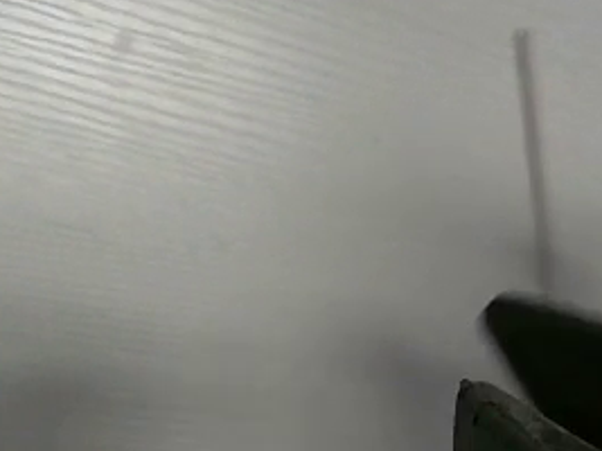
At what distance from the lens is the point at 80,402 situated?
279 mm

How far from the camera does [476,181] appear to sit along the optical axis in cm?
32.3

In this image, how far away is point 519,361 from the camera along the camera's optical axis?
0.207 m

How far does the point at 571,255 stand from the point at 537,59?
0.241ft

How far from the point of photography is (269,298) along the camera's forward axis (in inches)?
11.78

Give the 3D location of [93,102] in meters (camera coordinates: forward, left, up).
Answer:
(0.275, 0.064, 0.038)

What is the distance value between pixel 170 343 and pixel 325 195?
0.238ft

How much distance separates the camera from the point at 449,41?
0.315 meters

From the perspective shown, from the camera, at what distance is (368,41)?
0.305 metres

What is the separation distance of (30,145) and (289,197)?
86mm

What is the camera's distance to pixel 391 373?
0.317m

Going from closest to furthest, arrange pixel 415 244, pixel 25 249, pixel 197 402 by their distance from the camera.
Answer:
pixel 25 249 < pixel 197 402 < pixel 415 244

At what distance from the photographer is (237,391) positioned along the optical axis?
0.298m

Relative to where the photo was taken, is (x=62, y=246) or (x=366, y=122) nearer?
(x=62, y=246)

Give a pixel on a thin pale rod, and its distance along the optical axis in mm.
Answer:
(533,156), 331 mm

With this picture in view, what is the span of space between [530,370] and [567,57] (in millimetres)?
164

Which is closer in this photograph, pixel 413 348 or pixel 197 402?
pixel 197 402

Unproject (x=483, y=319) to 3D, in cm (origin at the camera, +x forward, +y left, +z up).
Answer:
(21.4, -4.3, -2.3)
